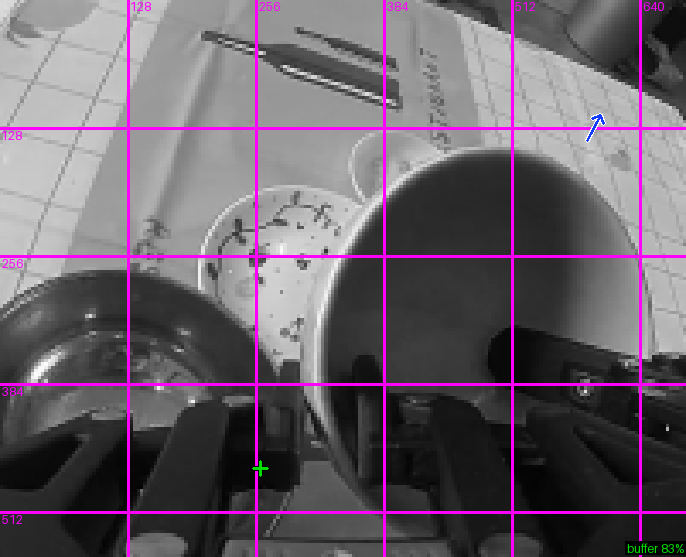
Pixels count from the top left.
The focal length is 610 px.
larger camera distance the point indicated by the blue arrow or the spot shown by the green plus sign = point indicated by the blue arrow
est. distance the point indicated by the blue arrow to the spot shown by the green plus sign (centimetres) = 67.4
